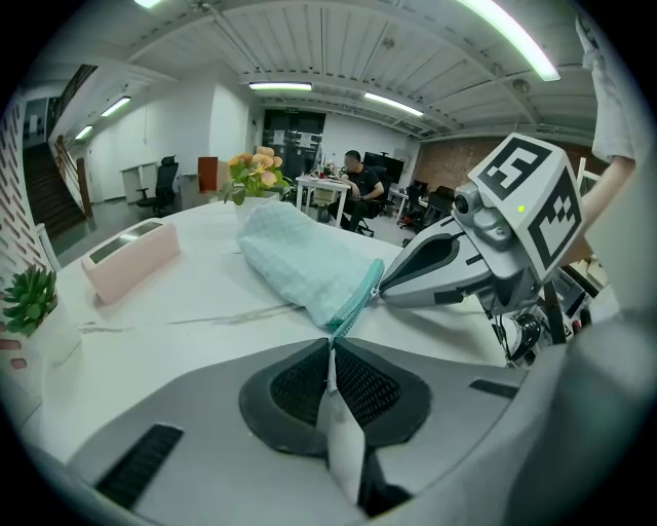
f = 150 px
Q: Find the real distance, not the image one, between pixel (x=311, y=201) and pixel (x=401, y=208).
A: 2.31 m
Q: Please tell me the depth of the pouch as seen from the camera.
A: 0.17 m
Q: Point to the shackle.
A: I can't find the shackle in this picture.
